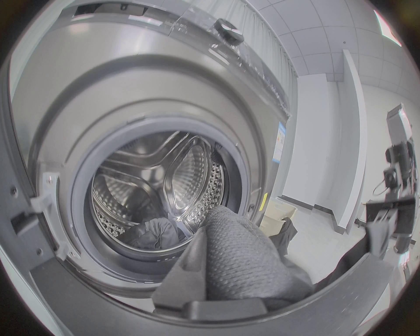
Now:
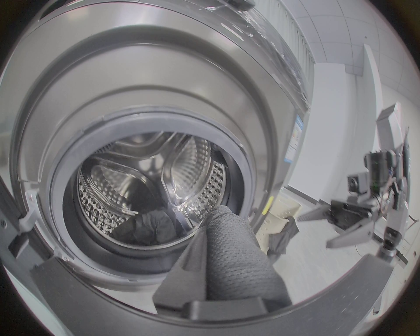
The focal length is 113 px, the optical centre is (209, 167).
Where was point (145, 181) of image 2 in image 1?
[147, 190]
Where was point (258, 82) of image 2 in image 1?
[246, 99]
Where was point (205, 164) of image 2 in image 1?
[202, 174]
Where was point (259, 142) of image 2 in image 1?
[249, 144]
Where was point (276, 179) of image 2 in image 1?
[267, 178]
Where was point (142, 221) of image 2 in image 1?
[145, 228]
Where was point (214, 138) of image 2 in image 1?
[217, 139]
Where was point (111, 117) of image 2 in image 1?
[149, 118]
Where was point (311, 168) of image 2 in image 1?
[303, 175]
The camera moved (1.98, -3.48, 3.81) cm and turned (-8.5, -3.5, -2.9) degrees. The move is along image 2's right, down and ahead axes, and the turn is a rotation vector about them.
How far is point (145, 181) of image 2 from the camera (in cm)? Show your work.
Same point in image 1: (147, 190)
Lens distortion: too large to triangulate
Depth by eye: about 37.7 cm
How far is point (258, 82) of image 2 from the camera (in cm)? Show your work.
Same point in image 1: (246, 99)
Lens distortion: too large to triangulate
Depth by eye: about 11.7 cm
